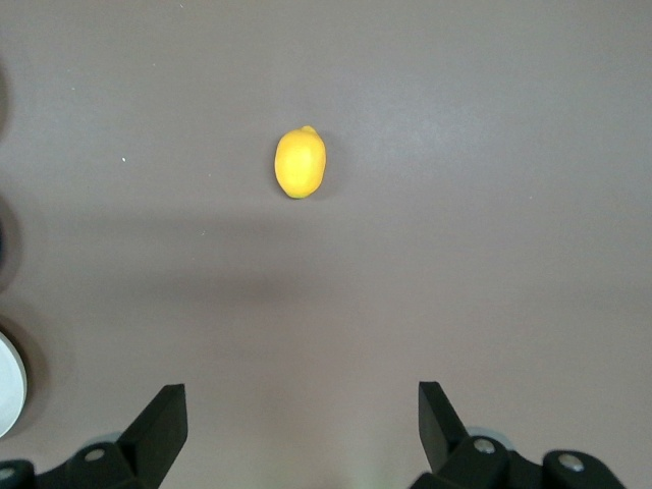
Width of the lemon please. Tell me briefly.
62 mm
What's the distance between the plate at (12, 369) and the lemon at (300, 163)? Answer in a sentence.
It's about 514 mm.
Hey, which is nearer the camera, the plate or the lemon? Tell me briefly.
The lemon, I think.
